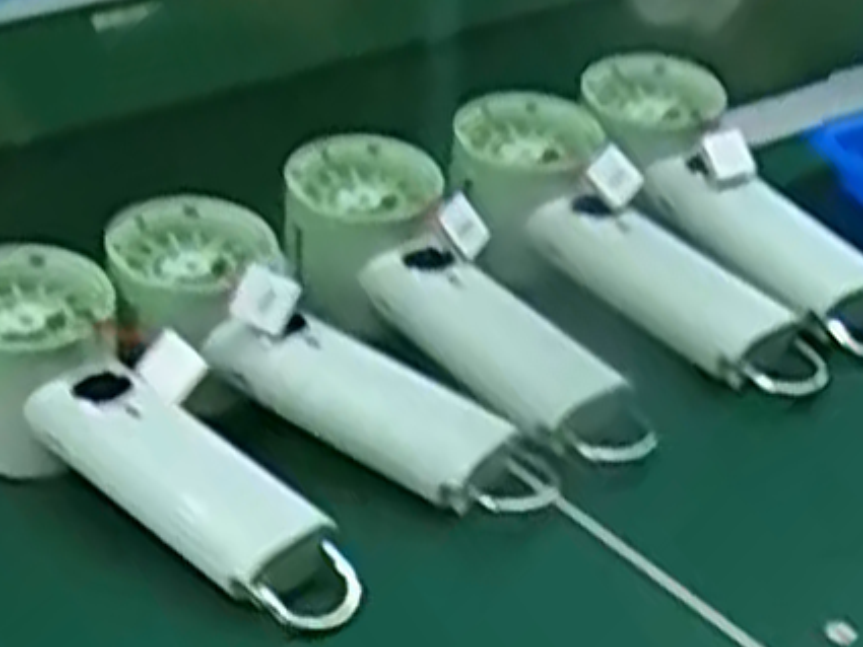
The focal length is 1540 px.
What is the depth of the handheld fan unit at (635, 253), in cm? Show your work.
Edge pixels: (481, 97), (788, 399)
Physical size ~ 18.0 cm
Size in pixels = sqrt((788 - 481)**2 + (399 - 97)**2) = 431 px
Depth = focal length * physical size / size in pixels = 1540 * 18.0 / 431 = 64.3 cm
